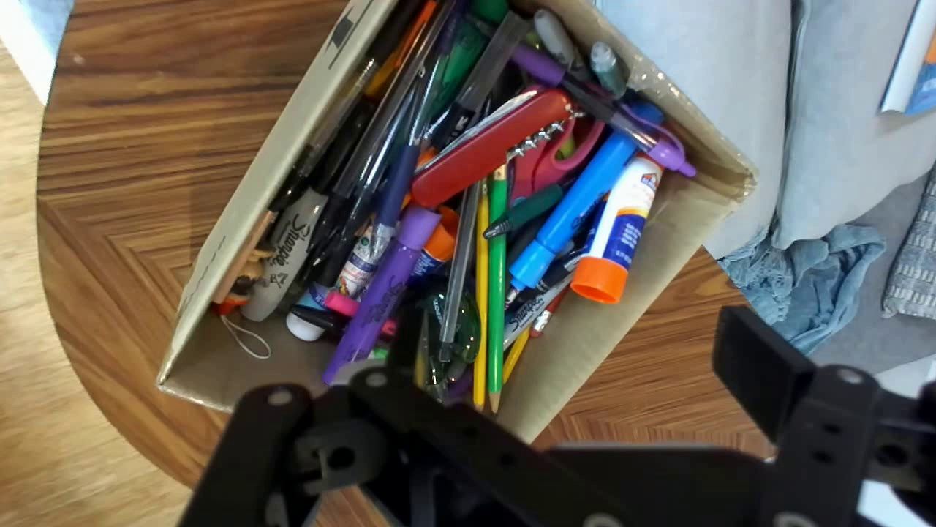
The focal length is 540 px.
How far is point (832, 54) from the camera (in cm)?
75.2
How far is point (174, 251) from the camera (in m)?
0.308
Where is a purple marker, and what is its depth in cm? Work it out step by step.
Location: (382, 296)
Edge pixels: (346, 363), (427, 209)
Apparent size = √((427 − 346)² + (363 − 209)²) = 174 px
Real size ≈ 9.5 cm
Depth = focal length × real size ÷ apparent size = 540 × 9.5 ÷ 174 = 29.5 cm
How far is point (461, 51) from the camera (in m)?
0.257
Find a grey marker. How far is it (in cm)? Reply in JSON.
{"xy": [283, 255], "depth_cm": 26.8}
